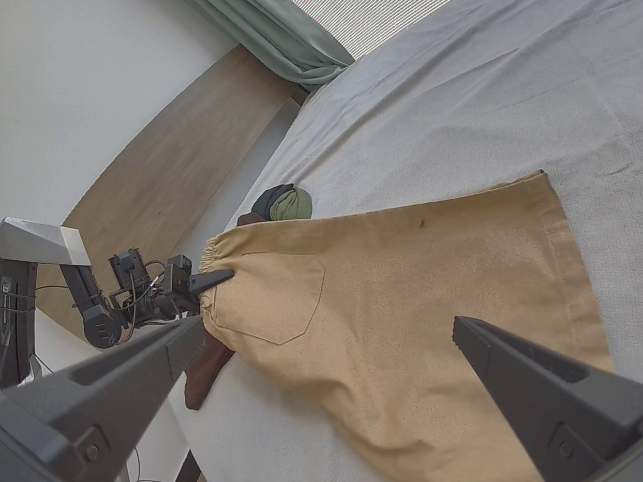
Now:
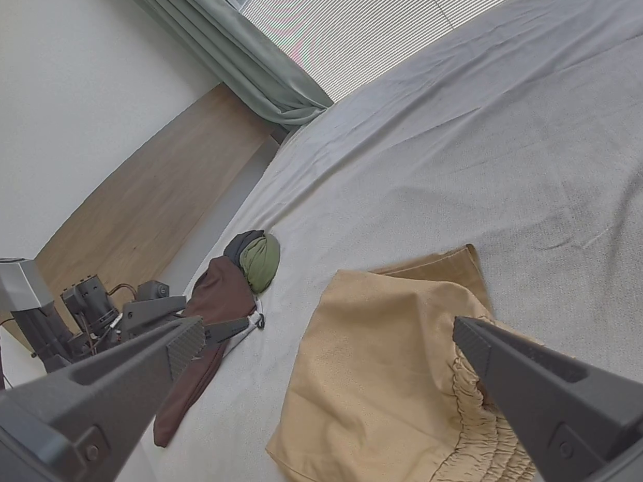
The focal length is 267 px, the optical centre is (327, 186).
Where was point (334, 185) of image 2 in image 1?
[366, 134]
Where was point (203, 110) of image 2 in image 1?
[222, 73]
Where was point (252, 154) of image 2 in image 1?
[273, 116]
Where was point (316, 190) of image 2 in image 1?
[347, 141]
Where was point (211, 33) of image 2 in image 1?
out of view
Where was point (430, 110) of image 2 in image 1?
[464, 55]
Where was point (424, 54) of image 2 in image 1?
[451, 6]
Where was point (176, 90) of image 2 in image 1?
[193, 54]
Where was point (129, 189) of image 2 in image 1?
[151, 154]
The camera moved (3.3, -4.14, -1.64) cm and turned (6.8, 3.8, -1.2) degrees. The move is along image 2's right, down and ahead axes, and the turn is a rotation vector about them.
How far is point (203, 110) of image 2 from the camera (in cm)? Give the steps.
In image 1: (222, 73)
Lens distortion: too large to triangulate
Depth ≈ 121.5 cm
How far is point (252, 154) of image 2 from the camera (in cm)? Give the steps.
In image 1: (273, 116)
Lens distortion: small
Corrected for the turn = (273, 116) rotated by (-6.8, -3.8, 1.2) degrees = (257, 147)
Parallax in y = 147 - 154 = -7 px, too small to triangulate
Depth ≈ 131.8 cm
